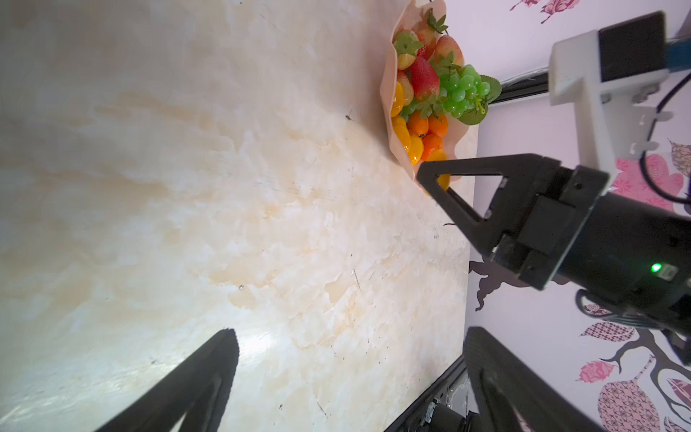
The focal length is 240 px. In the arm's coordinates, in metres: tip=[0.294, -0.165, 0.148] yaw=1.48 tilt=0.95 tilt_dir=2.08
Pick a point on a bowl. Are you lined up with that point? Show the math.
Bowl: at (389, 74)
Where the gripper would land if lowered vertically: (214, 280)
Error right in the picture ≈ 0.155 m
Error up in the picture ≈ 0.186 m
Picture right, in the arm's axes = (cos(yaw), sin(yaw)) = (cos(1.48), sin(1.48)) = (0.091, 0.996)
Picture up, in the arm's axes = (-sin(yaw), cos(yaw)) = (-0.996, 0.091)
Move = error right × picture right + error up × picture up = 0.155 × (0.091, 0.996) + 0.186 × (-0.996, 0.091) = (-0.171, 0.171) m
Target = tip + move = (0.294, -0.165) + (-0.171, 0.171) = (0.123, 0.006) m
Length of the move = √((-0.171)² + 0.171²) = 0.242 m
Lined up (within 0.02 m)? 0.242 ≥ 0.02, so no
